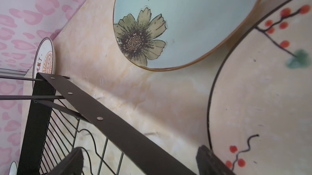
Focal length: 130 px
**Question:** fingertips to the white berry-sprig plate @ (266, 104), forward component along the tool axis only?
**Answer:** 2.6 centimeters

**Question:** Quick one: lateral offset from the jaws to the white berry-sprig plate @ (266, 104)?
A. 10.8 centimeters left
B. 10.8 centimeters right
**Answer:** B

